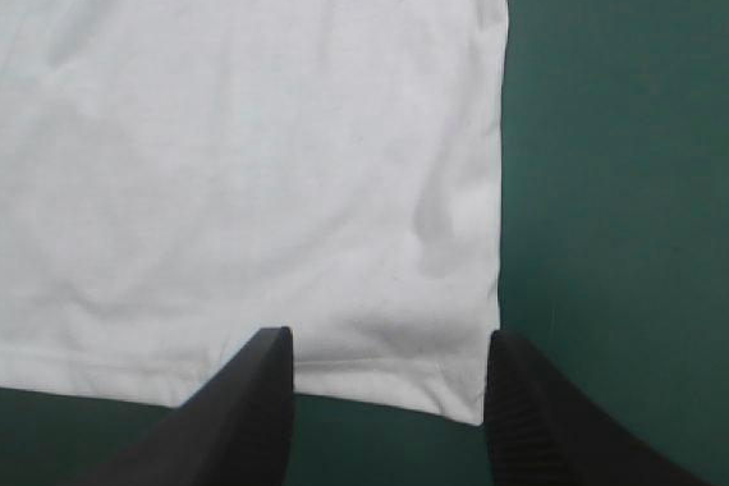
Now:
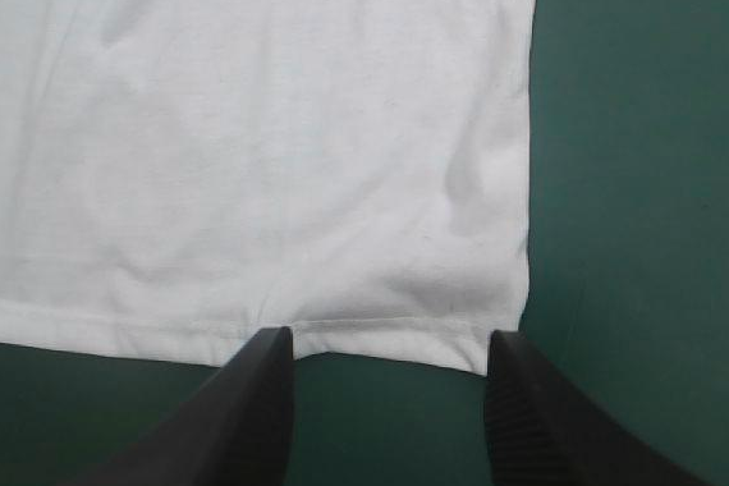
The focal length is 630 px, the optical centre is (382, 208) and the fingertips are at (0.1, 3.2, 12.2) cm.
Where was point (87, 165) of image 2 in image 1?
[35, 194]
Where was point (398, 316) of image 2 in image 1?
[366, 358]
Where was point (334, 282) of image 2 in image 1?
[299, 322]
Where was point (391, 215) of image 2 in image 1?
[359, 254]
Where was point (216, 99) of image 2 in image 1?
[173, 127]
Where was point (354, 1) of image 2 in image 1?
[320, 29]
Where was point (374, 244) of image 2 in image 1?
[340, 284]
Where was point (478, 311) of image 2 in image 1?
[447, 354]
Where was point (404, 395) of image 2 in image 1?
[373, 437]
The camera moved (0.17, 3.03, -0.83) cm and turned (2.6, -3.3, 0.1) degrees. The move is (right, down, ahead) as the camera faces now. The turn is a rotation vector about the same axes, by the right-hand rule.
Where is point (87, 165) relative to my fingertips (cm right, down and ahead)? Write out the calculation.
In image 1: (35, 194)
Lens distortion: small
With the camera's turn undone = (35, 194) rotated by (-2.6, 3.3, -0.1) degrees = (81, 223)
Shift in y = 223 − 165 = 58 px
Pixels from centre = 223 − 208 = 15 px
Depth = (focal length × move down − pixels from centre × move ahead) / shift = (630 × 3.03 − 15 × (-0.83)) / 58 = (1908.9 − (-12.45)) / 58 = 1921.35 / 58 = 33.1 cm
Right of the camera ≈ -15.3 cm
Down from the camera ≈ -2.2 cm
Offset = (right, down, depth) − fingertips = (-15.3, -2.2, 33.1) − (0.1, 3.2, 12.2) = (-15.4, -5.4, 20.9) cm
Between the fingers? no
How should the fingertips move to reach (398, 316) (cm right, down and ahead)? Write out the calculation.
In image 1: (366, 358)
Lens distortion: small
With the camera's turn undone = (366, 358) rotated by (-2.6, 3.3, -0.1) degrees = (403, 389)
Shift in y = 389 − 316 = 73 px
Pixels from centre = 389 − 208 = 181 px
Depth = (focal length × move down − pixels from centre × move ahead) / shift = (630 × 3.03 − 181 × (-0.83)) / 73 = (1908.9 − (-150.23)) / 73 = 2059.13 / 73 = 28.2 cm
Right of the camera = (x − centre x) × depth / focal length = (398 − 382) × 28.2 / 630 = 0.7 cm
Down from the camera = (y − centre y) × depth / focal length = (316 − 208) × 28.2 / 630 = 4.8 cm
Offset = (right, down, depth) − fingertips = (0.7, 4.8, 28.2) − (0.1, 3.2, 12.2) = (0.6, 1.6, 16.0) cm
Between the fingers? no
